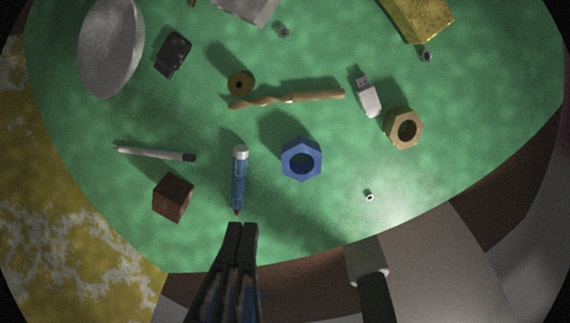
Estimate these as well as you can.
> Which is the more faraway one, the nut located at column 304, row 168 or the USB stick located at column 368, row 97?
the nut
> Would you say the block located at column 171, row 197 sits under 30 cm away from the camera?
yes
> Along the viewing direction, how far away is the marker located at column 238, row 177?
19.7 cm
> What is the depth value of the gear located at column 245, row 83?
14.2 cm
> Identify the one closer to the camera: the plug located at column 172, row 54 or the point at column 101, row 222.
the plug located at column 172, row 54
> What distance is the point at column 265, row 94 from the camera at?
16.8 cm
